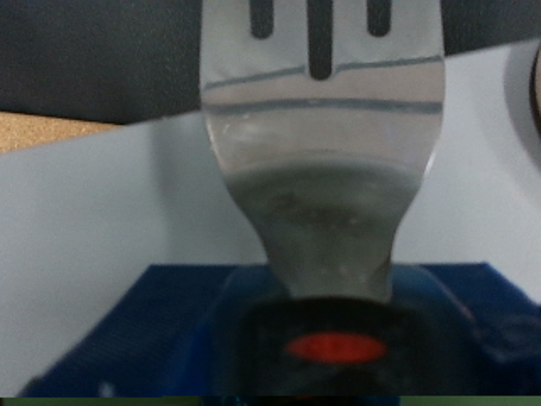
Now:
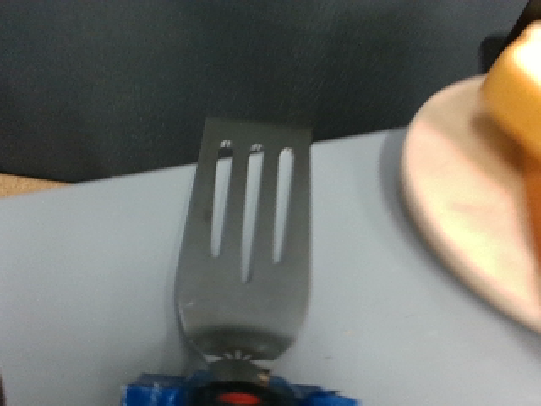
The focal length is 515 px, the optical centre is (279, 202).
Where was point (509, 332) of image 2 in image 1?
out of view
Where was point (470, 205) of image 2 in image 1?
out of view
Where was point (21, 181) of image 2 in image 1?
[49, 123]
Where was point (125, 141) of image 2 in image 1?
[159, 74]
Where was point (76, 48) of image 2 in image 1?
out of view
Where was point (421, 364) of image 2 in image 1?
out of view
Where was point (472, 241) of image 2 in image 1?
out of view
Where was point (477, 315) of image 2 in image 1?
out of view
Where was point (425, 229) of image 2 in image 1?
out of view
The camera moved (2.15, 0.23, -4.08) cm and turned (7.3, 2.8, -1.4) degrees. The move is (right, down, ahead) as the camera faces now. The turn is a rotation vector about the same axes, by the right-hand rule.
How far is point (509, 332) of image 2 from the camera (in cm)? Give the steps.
Match in image 1: out of view, so can't triangulate
Estimated depth ≈ 17.4 cm
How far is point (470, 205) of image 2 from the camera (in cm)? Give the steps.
Match in image 1: out of view, so can't triangulate
Estimated depth ≈ 17.9 cm
